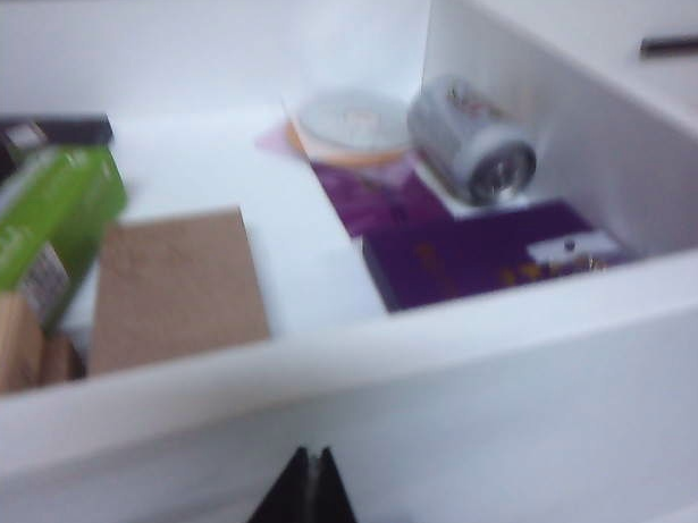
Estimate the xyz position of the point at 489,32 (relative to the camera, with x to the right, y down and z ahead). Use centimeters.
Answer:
(11.4, -18.6, 41.7)

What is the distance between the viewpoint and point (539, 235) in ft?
1.060

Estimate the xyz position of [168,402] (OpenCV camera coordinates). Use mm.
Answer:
(-32, 25, 93)

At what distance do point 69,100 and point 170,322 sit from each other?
0.300 m

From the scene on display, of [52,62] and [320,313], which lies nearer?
[320,313]

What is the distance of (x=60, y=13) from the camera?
16.09 inches

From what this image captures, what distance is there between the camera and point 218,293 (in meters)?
0.276

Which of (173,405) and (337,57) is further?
(337,57)

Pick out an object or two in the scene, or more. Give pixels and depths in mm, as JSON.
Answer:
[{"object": "round white-and-orange lid", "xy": [349, 125], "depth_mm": 478}, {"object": "flat brown cardboard box", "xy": [178, 286], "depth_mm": 280}, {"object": "purple sheet", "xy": [375, 202], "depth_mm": 393}, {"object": "green box", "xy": [48, 225], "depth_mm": 299}]

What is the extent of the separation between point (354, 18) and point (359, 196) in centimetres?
18.9

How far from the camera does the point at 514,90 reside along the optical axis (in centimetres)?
39.5

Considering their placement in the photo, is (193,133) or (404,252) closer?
(404,252)

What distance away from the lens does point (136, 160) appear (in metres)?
0.440

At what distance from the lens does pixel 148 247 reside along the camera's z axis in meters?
0.305

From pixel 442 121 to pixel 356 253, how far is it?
0.132m

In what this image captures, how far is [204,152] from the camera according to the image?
451 millimetres

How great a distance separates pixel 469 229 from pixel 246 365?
25.6 cm

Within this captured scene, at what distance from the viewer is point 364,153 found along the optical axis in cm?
44.3
